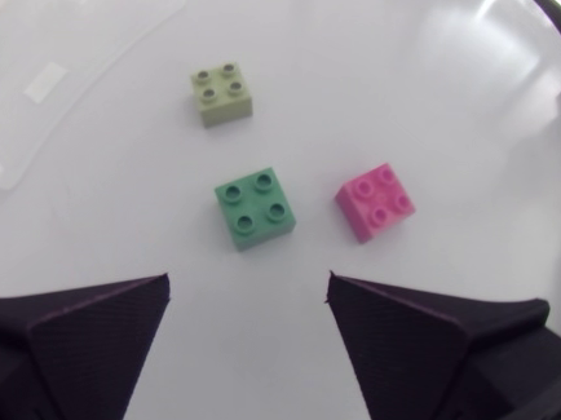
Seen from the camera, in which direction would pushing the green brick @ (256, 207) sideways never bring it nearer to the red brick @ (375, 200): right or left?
Left
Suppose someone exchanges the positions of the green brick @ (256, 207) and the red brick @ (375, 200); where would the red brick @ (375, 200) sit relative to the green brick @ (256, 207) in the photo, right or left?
Left
